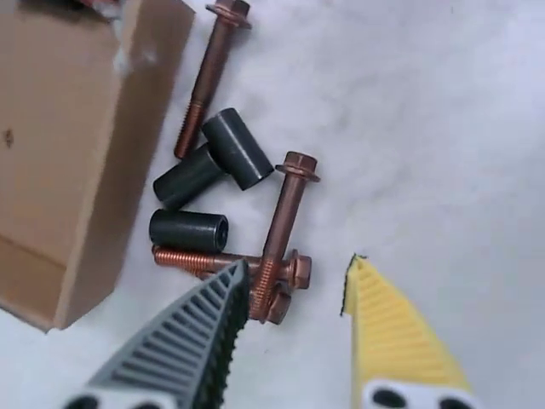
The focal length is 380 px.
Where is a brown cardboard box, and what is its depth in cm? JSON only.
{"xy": [80, 123], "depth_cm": 23.3}
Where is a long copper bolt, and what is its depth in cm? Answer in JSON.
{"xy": [232, 12], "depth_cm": 18.2}
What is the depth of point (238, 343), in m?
0.232
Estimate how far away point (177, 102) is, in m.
0.213
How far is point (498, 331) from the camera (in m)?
0.186
